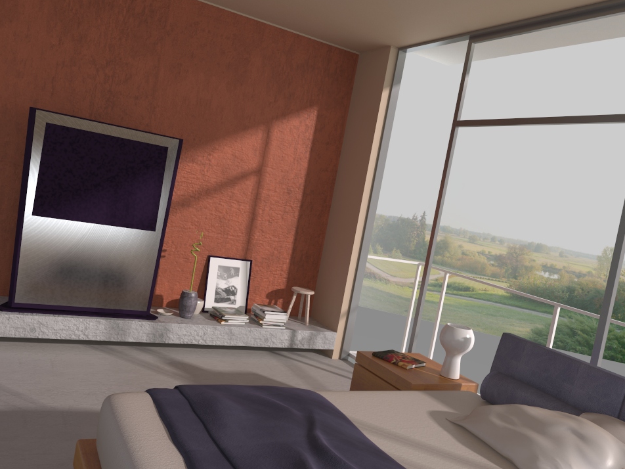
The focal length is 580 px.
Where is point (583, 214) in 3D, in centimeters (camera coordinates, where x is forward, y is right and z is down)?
(2118, 990, -73)

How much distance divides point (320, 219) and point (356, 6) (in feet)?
7.51

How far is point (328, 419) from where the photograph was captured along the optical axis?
2631mm

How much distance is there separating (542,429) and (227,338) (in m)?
3.23

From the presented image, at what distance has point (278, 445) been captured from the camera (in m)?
2.26

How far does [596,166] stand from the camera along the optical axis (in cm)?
2105

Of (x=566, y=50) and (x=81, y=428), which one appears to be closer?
(x=81, y=428)

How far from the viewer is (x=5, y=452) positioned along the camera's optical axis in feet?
9.82

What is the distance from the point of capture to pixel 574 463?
245 cm

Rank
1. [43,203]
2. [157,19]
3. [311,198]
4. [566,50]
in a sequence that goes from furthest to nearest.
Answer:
1. [566,50]
2. [311,198]
3. [157,19]
4. [43,203]

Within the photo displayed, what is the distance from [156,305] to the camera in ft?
18.2

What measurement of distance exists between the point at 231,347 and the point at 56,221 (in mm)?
1997

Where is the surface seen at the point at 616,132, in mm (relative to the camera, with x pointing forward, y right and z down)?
(20898, 10942, -3680)

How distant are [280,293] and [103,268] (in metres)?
1.95

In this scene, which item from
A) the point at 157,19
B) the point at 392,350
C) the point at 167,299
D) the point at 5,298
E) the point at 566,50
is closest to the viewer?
the point at 392,350

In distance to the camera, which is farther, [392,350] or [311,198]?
[311,198]

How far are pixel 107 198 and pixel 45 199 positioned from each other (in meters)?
0.46

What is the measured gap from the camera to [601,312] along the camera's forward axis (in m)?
3.52

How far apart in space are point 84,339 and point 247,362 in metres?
1.40

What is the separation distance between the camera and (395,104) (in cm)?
576

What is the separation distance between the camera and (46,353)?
454 cm

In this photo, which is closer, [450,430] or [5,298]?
[450,430]

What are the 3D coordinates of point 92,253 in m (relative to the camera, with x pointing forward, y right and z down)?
(4.77, -1.80, 0.16)
